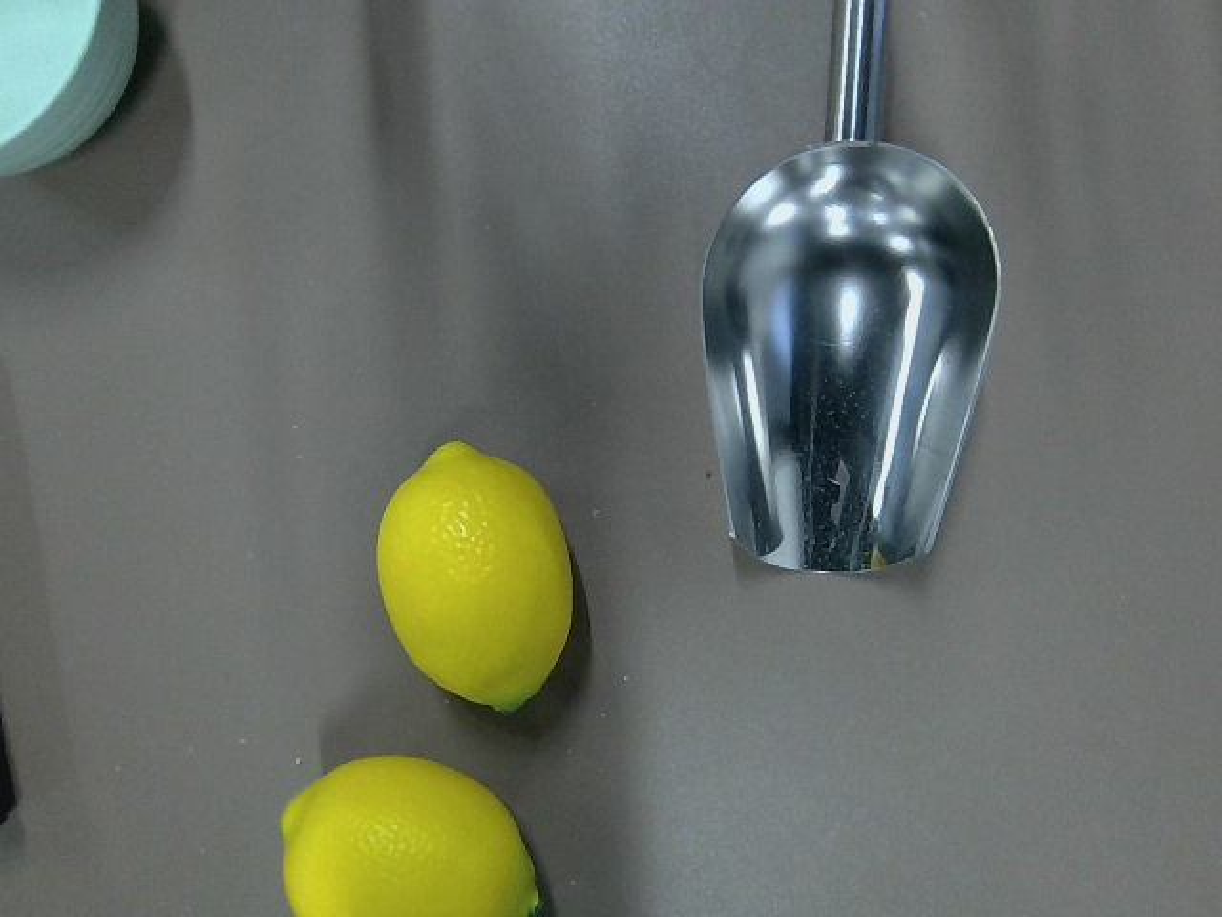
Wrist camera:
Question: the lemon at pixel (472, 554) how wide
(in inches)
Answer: About 2.7 inches.

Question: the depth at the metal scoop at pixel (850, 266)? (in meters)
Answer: Approximately 0.291 meters.

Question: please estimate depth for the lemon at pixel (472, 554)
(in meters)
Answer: The depth is 0.282 meters.

